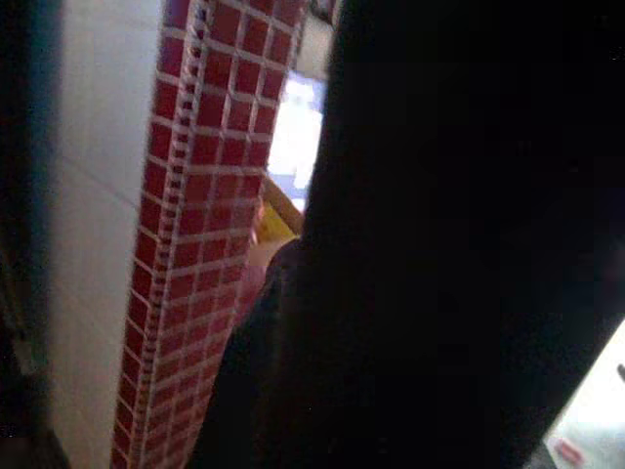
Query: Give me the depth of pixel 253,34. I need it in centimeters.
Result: 46.3 cm
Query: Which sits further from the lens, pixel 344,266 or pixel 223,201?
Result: Pixel 223,201
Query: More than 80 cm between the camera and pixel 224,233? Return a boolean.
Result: False
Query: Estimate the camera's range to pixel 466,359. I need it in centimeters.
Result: 6.0 cm
